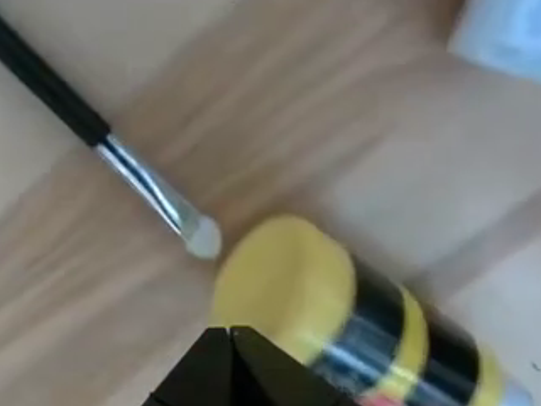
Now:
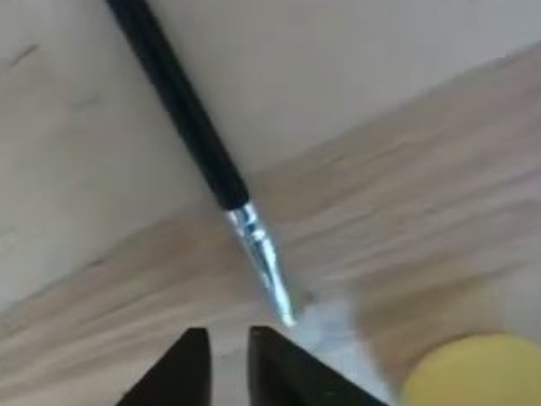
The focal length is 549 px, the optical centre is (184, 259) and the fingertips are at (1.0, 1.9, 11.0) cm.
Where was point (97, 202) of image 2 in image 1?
out of view
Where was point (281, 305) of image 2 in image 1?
[176, 224]
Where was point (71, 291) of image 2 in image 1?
out of view
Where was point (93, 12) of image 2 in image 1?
out of view
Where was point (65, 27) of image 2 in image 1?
out of view
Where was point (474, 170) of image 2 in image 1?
[311, 55]
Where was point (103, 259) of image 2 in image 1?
[4, 222]
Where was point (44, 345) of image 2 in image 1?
out of view
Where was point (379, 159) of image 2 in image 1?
[220, 68]
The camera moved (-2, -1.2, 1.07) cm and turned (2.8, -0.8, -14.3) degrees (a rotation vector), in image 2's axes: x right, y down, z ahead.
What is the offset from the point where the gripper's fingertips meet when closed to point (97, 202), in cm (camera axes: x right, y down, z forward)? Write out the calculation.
In image 1: out of view, so can't triangulate
Estimated depth ≈ 10.9 cm
Right of the camera = (x − centre x) × depth / focal length = (97 − 184) × 10.9 / 549 = -1.7 cm
Down from the camera = (y − centre y) × depth / focal length = (202 − 259) × 10.9 / 549 = -1.1 cm
From the fingertips = (right, down, depth) − fingertips = (-1.7, -1.1, 10.9) − (1.0, 1.9, 11.0) = (-2.7, -3.0, -0.1) cm
Between the fingers? no
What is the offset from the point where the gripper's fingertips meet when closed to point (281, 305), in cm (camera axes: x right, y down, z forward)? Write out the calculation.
In image 1: (176, 224)
Lens distortion: small
With the camera's turn undone = (176, 224) rotated by (-2.8, 0.8, 14.3) degrees = (189, 251)
Disparity in x = 189 − 281 = -92 px
Pixels from centre = 189 − 184 = 5 px
Depth = (focal length × move right − pixels from centre × move ahead) / disparity = (549 × (-2) − 5 × 1.07) / (-92) = (-1098 − 5.35) / (-92) = -1103.35 / (-92) = 12.0 cm
Right of the camera = (x − centre x) × depth / focal length = (281 − 184) × 12.0 / 549 = 2.1 cm
Down from the camera = (y − centre y) × depth / focal length = (305 − 259) × 12.0 / 549 = 1.0 cm
From the fingertips = (right, down, depth) − fingertips = (2.1, 1.0, 12.0) − (1.0, 1.9, 11.0) = (1.1, -0.9, 1.0) cm
Between the fingers? maybe
